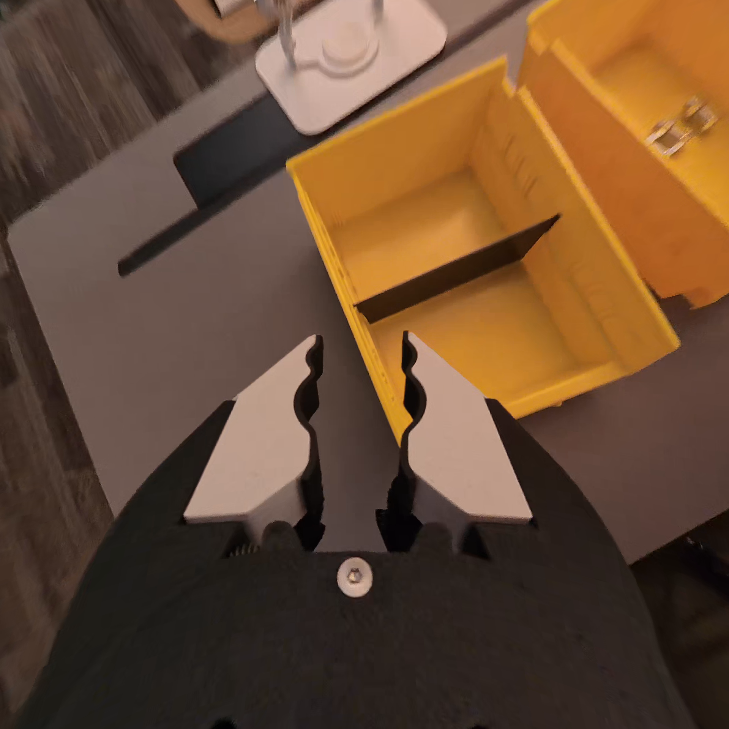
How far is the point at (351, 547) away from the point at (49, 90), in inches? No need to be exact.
Just about 97 inches.
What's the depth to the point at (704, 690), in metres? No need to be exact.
Looks like 0.25 metres.
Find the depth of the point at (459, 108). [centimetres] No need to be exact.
It's roughly 29 centimetres from the lens.
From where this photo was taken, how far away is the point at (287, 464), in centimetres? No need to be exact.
Roughly 7 centimetres from the viewpoint.
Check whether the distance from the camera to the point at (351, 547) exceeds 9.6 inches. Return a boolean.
True
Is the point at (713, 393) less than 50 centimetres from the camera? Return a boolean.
True
